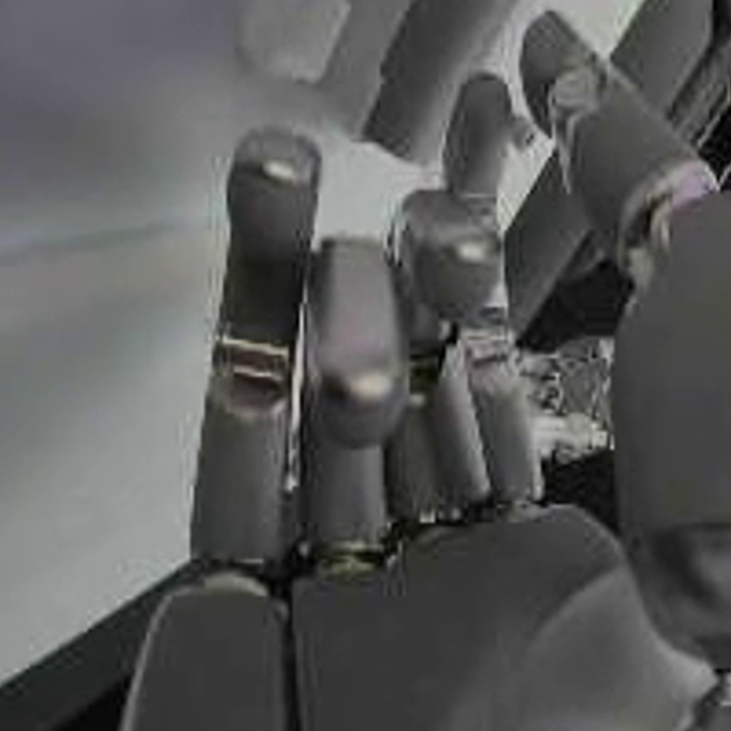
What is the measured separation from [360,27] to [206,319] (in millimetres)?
97

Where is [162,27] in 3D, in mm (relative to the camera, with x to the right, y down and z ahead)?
(-49, -55, 97)

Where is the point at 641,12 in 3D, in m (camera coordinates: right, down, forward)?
(0.186, -0.198, 0.266)

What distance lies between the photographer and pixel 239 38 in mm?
111

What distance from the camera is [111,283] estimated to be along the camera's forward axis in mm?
136

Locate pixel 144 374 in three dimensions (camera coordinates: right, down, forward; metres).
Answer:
(-0.078, 0.005, 0.171)

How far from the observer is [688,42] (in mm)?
419

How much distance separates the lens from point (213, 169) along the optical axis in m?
0.135

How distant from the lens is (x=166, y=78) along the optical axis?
0.107 meters

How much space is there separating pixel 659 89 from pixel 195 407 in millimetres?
533

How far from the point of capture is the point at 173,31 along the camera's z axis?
0.099 metres

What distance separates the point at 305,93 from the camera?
0.449ft

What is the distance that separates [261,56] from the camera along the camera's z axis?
4.65 inches

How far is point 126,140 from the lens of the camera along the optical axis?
11.1 centimetres
